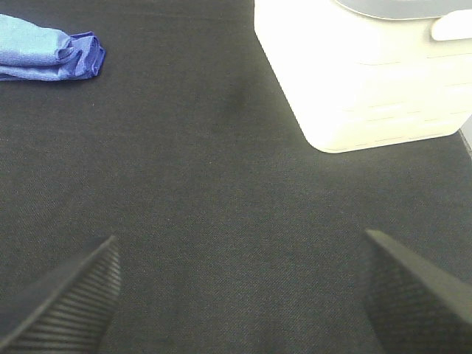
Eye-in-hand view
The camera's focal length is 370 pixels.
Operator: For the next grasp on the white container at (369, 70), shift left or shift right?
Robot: I'm going with right.
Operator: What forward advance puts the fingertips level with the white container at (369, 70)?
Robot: Still 24 cm.
